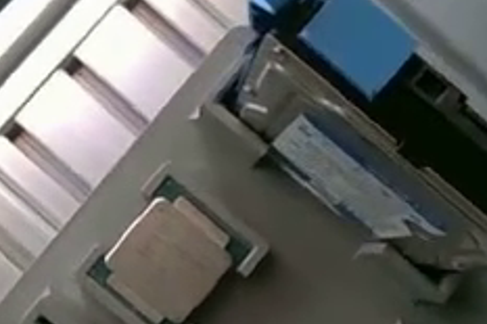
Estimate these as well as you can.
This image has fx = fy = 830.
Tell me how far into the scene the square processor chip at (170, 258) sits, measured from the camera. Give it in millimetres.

350 mm

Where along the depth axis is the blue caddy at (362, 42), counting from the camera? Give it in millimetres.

214 mm

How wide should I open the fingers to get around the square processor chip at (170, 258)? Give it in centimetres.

4.3 cm

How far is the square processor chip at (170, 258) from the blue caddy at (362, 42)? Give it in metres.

0.159 m

